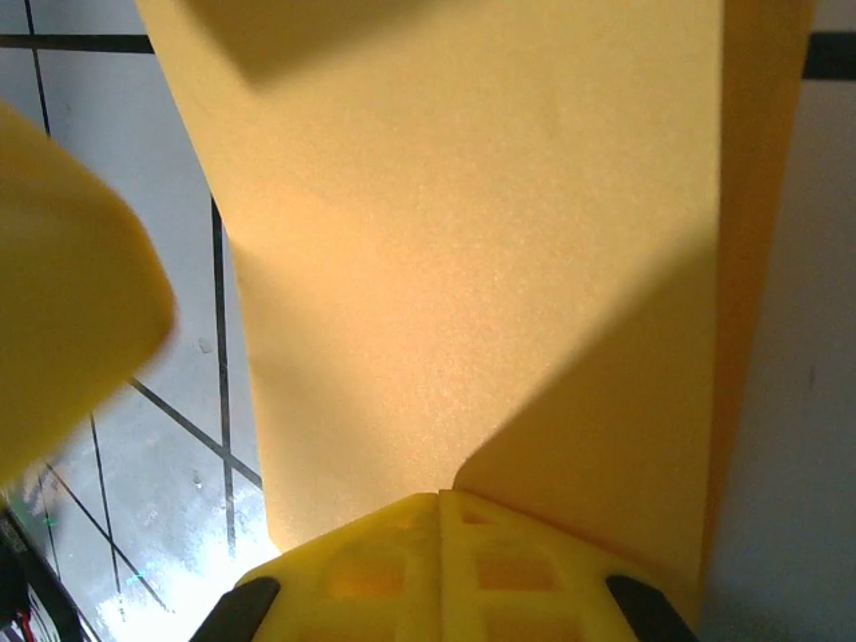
**How far left or right of the fingertips is the tile located at column 111, row 107? Report lengths in mm. Use signs: + is right.**
-86

**Tool frame: the tile located at column 111, row 107's up/down offset from the tool axis? Report lengths in mm. Count down as positive.**
-62

**What's the approach-axis offset to the tile located at column 111, row 107 from the fingertips? Report lengths in mm.**
82

